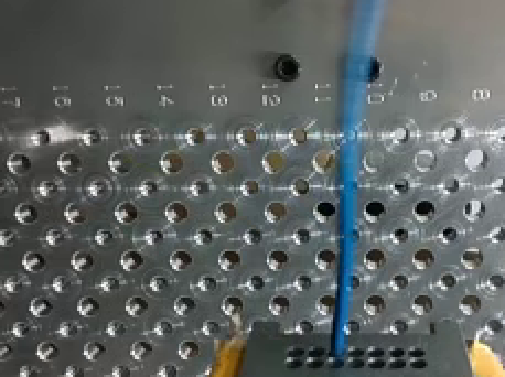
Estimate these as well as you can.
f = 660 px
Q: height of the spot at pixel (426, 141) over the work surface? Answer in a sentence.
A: It's 0.0 inches up.
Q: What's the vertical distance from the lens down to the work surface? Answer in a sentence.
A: The camera is at 10.3 inches.
